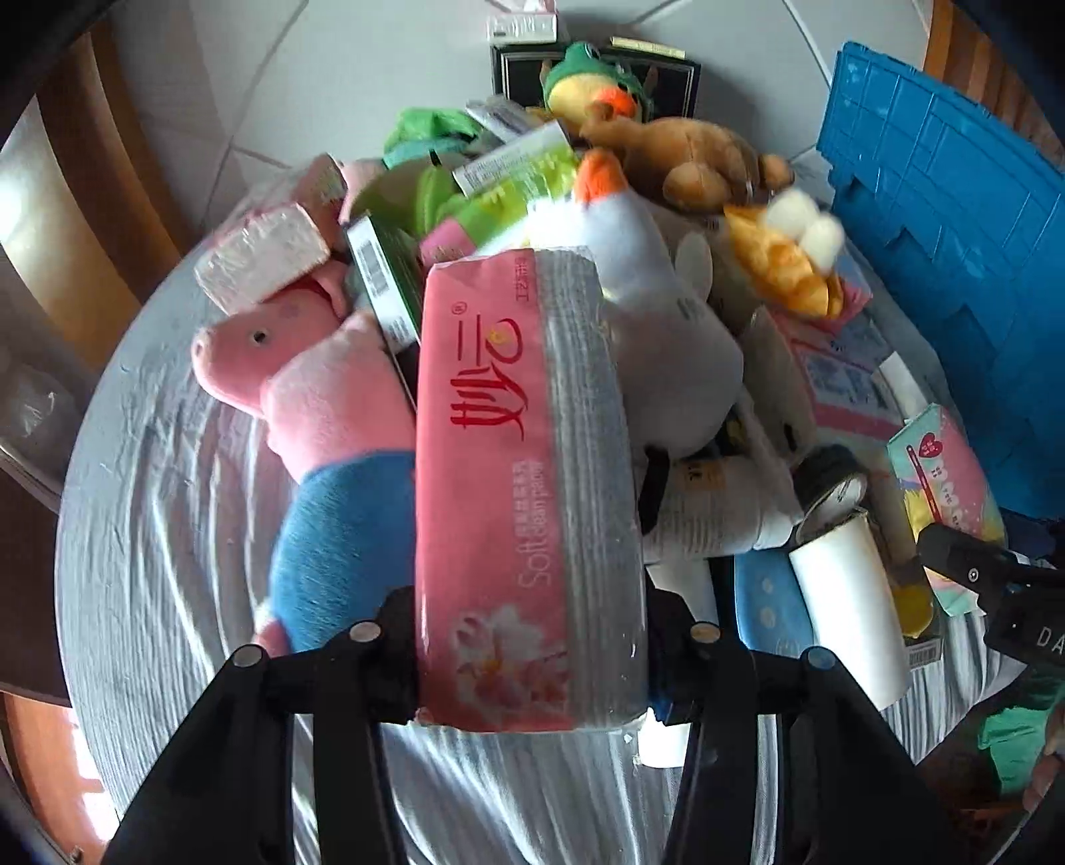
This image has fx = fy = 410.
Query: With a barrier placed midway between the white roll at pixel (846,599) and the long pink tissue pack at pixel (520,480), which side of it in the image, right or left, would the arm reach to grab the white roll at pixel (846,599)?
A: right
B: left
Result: A: right
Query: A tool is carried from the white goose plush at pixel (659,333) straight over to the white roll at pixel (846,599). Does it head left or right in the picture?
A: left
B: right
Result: B: right
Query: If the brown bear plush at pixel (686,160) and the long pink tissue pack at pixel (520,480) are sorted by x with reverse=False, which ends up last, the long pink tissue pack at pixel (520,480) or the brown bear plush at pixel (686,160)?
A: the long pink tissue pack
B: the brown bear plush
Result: B: the brown bear plush
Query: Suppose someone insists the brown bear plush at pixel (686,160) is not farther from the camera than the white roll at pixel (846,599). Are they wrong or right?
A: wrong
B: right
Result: A: wrong
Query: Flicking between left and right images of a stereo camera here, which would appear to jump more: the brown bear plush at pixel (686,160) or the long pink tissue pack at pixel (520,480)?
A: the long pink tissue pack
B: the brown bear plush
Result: A: the long pink tissue pack
